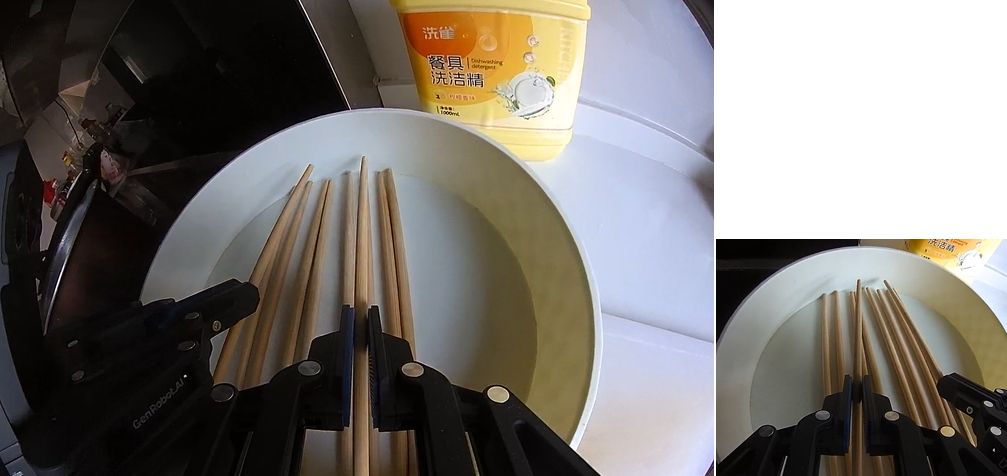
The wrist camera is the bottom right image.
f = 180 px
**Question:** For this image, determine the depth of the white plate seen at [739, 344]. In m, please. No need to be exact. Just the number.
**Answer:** 0.12

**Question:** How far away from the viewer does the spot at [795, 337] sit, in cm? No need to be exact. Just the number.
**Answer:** 17

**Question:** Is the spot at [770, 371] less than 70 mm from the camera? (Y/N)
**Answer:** N

